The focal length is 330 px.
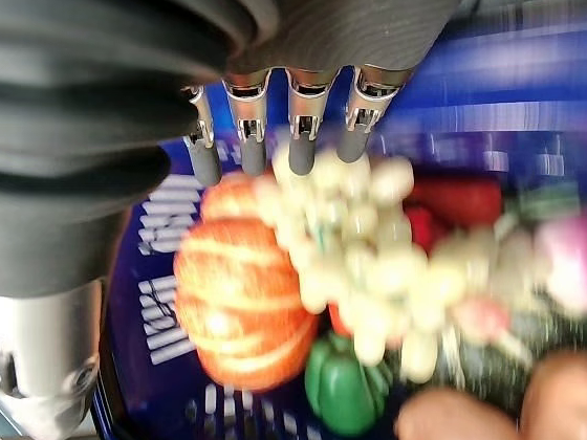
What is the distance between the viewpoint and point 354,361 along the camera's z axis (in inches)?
12.65

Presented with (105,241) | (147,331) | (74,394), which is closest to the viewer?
(105,241)

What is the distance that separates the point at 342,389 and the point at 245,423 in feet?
0.353

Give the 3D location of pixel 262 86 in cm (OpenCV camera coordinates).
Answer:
(-1.1, -4.7, 12.3)

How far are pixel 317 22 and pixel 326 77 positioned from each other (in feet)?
0.137

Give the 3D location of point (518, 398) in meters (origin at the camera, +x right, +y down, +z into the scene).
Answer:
(0.187, 0.149, 0.280)

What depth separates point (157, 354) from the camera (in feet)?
1.146

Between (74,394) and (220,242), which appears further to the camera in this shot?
(220,242)

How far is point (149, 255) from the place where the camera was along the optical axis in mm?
344

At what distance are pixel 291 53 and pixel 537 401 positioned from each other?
31.7 cm

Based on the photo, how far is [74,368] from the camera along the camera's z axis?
0.241ft

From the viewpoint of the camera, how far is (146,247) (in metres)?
0.342

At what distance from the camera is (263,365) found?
11.59 inches

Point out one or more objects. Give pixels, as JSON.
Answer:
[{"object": "green grapes", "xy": [373, 255]}]

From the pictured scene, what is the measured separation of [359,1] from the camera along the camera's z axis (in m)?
0.071

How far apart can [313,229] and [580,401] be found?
0.232m

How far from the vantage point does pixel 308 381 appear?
1.108ft

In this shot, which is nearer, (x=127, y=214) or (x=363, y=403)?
(x=127, y=214)
